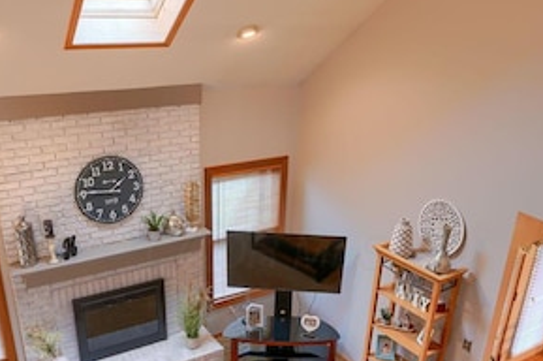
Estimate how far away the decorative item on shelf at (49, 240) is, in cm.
535.5
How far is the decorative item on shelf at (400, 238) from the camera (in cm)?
523.8
